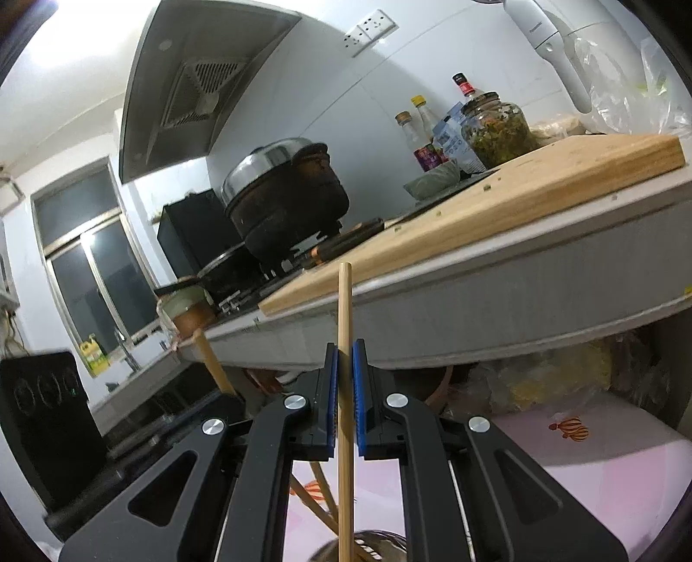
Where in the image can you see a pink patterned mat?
(596, 453)

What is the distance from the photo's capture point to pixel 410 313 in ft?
0.601

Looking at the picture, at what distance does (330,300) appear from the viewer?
0.231m

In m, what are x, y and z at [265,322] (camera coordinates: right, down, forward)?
(-0.097, 0.046, 0.321)

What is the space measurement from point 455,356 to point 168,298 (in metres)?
1.100

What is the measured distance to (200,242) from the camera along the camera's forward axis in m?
1.145

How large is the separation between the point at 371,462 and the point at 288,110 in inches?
40.64

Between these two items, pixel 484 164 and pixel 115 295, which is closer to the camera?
pixel 484 164

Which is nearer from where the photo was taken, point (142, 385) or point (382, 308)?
point (382, 308)

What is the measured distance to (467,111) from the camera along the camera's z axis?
0.360 m

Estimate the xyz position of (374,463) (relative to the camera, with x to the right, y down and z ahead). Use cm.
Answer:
(5.2, 29.0, 36.1)

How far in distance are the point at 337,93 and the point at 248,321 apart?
71.1 centimetres

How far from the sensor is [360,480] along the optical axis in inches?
13.52

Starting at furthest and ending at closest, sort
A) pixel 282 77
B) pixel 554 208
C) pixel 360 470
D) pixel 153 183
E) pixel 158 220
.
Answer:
pixel 153 183 > pixel 158 220 > pixel 282 77 > pixel 360 470 > pixel 554 208

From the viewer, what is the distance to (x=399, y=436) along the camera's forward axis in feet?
0.227

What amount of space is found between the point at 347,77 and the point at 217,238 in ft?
3.126

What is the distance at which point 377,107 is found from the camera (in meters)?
0.623

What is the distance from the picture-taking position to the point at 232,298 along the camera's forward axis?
655mm
